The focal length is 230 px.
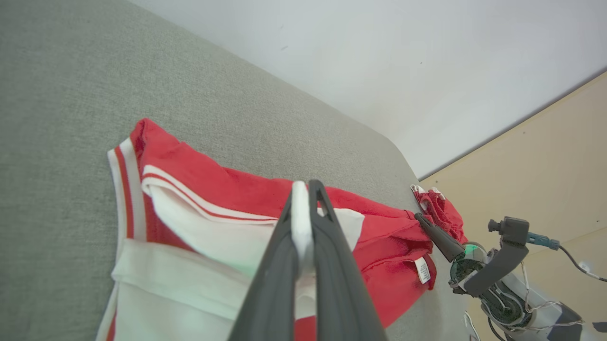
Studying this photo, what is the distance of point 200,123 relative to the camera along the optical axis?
22.1 centimetres

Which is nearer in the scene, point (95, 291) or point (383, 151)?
point (95, 291)

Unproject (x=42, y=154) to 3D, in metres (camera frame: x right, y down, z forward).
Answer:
(-0.155, -0.006, 0.131)

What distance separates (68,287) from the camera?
11.1cm

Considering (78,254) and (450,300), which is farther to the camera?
(450,300)

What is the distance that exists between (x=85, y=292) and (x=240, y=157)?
0.14 meters

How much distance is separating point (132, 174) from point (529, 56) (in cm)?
87.1

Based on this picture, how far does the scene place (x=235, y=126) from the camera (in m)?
0.25

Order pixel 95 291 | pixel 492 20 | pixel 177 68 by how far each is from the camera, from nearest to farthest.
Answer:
pixel 95 291 → pixel 177 68 → pixel 492 20

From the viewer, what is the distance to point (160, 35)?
26.5cm

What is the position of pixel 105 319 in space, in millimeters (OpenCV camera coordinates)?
(-102, 81, 114)

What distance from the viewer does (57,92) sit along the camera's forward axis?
0.15 m

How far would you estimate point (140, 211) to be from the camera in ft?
0.48

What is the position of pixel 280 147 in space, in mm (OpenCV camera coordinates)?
(-27, -20, 279)

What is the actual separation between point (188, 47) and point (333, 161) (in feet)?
0.79

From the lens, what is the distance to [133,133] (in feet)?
0.55

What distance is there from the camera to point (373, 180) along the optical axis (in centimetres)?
40.5

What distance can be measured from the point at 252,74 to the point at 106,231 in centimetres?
27.9

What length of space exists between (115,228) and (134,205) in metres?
0.02

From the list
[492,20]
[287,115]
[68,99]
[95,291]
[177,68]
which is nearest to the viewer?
[95,291]

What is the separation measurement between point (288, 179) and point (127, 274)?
161 millimetres

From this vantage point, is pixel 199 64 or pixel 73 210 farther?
pixel 199 64

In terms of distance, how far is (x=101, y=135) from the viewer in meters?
0.16
